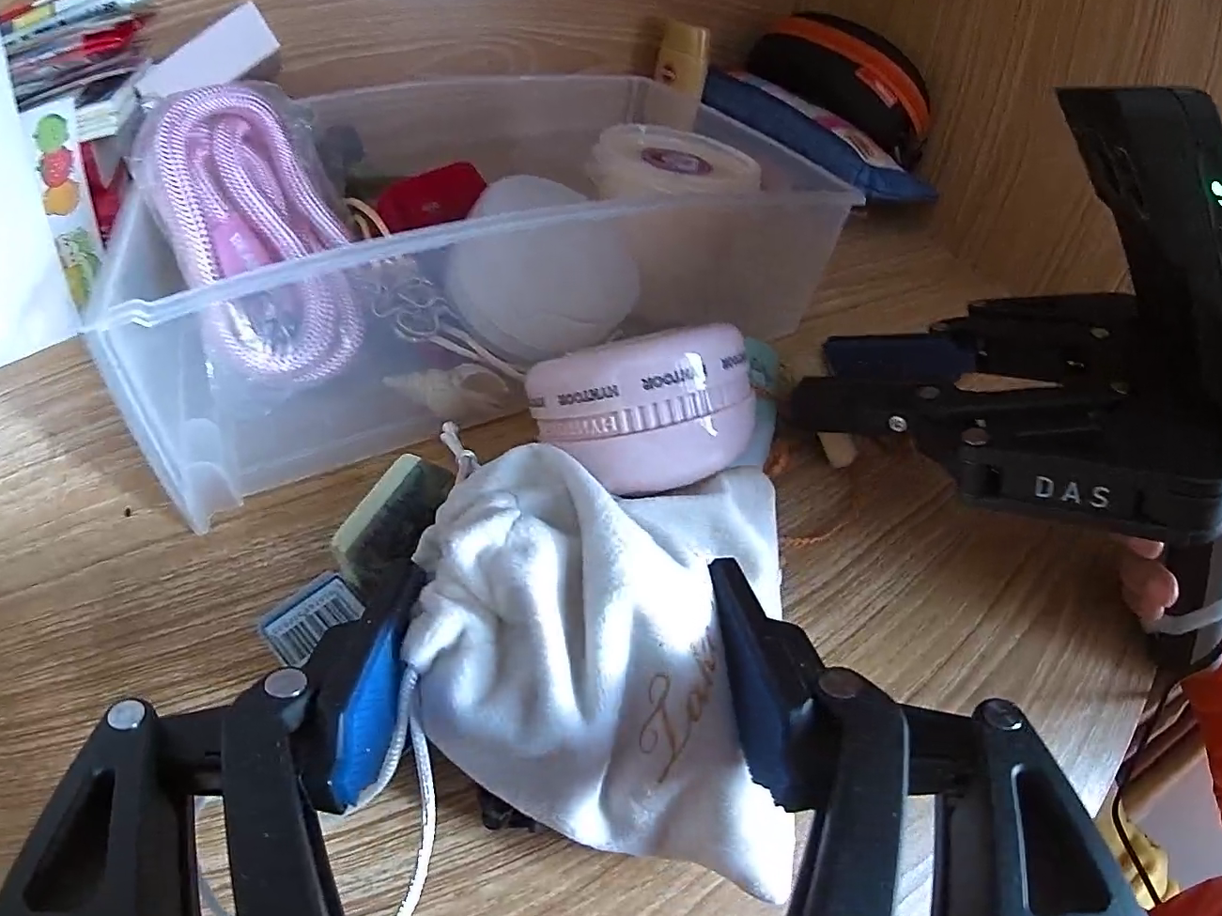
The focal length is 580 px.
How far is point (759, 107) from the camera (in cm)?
35.1
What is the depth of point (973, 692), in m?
0.13
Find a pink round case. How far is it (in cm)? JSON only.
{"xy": [651, 412], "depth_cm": 13.3}
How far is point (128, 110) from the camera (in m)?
0.18
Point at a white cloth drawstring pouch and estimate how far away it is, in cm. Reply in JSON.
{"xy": [563, 645], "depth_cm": 9.4}
